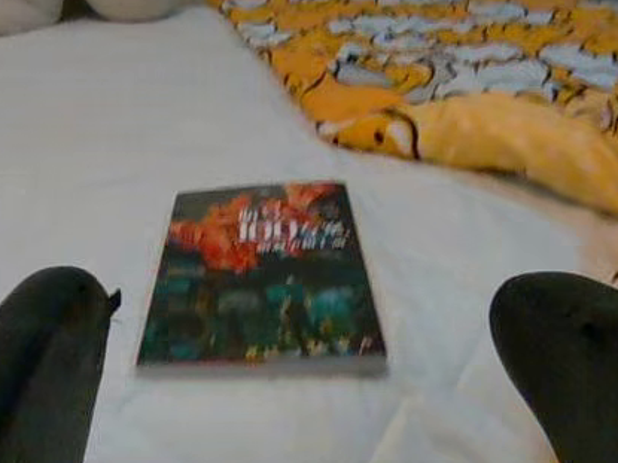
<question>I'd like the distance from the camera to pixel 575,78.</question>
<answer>That's 0.773 metres.</answer>
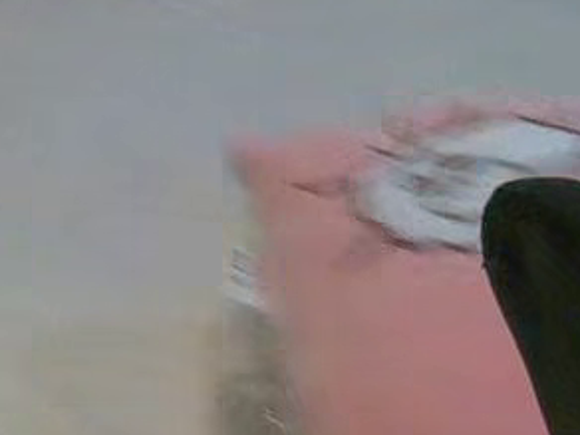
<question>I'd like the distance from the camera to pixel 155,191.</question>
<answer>That's 0.577 metres.</answer>
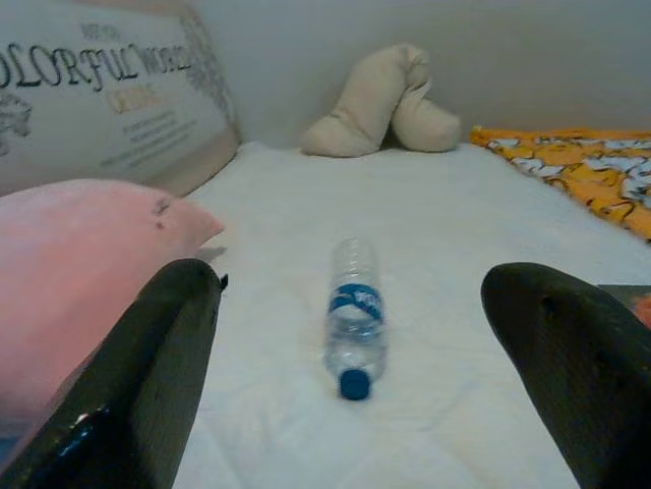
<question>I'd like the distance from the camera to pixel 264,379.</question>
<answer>That's 0.390 metres.</answer>
